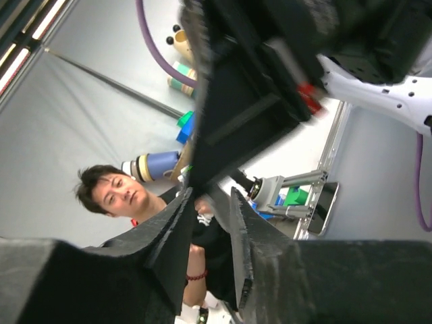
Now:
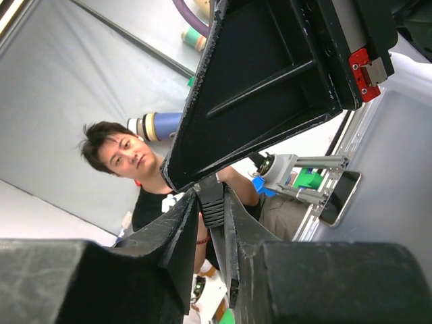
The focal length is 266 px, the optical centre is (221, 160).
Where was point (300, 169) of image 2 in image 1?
[288, 189]
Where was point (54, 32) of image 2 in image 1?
[48, 88]
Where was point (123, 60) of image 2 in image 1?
[114, 108]
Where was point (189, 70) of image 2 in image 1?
[177, 111]
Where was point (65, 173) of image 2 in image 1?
[61, 222]
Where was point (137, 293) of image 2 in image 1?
on the gripper
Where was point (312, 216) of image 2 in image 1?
[302, 230]
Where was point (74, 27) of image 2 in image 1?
[67, 82]
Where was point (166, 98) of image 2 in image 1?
[157, 139]
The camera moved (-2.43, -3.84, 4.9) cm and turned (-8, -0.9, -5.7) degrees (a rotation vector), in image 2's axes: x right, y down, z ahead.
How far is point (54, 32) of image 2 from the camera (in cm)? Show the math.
Match in image 1: (48, 88)
Lens distortion: small
With the camera's turn undone = (48, 88) rotated by (8, 0.9, 5.7) degrees = (55, 30)
Disparity in y = 30 - 32 = -2 px, too small to triangulate
Estimated depth ≈ 228.6 cm
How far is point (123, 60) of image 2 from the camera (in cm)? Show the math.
Match in image 1: (114, 108)
Lens distortion: small
With the camera's turn undone = (114, 108) rotated by (8, 0.9, 5.7) degrees = (122, 58)
Disparity in y = 58 - 60 = -2 px, too small to triangulate
Estimated depth ≈ 236.0 cm
